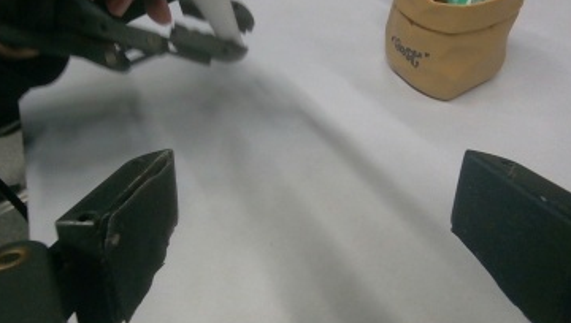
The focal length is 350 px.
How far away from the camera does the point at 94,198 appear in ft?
0.230

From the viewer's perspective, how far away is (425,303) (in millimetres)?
177

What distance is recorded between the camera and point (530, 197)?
0.068 m

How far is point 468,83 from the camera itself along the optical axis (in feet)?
0.781

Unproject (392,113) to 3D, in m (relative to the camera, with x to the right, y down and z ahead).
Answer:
(0.079, -0.036, 0.255)

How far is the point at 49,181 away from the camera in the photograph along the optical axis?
0.285m

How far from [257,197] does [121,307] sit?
0.165m

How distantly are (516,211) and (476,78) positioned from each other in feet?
0.652

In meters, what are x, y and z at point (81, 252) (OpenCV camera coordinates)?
(-0.038, 0.017, 0.064)

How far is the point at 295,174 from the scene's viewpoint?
0.786 feet

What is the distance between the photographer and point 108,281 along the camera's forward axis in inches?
2.62

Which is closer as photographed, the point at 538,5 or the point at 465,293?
the point at 465,293

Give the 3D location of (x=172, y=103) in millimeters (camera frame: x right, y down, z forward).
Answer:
(-104, -53, 314)

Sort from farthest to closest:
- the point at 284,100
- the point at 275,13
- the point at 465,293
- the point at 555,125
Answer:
the point at 275,13 → the point at 284,100 → the point at 555,125 → the point at 465,293

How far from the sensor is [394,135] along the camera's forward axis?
0.243 m

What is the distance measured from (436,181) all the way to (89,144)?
0.284m

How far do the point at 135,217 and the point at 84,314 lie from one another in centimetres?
2.1

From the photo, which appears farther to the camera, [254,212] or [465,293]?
[254,212]

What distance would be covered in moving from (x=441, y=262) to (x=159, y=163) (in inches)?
6.37

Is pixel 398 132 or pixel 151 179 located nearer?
pixel 151 179

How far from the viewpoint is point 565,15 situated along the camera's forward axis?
28.0 centimetres

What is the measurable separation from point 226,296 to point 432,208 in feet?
0.428

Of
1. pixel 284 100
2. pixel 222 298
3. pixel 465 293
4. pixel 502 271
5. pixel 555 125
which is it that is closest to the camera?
pixel 502 271
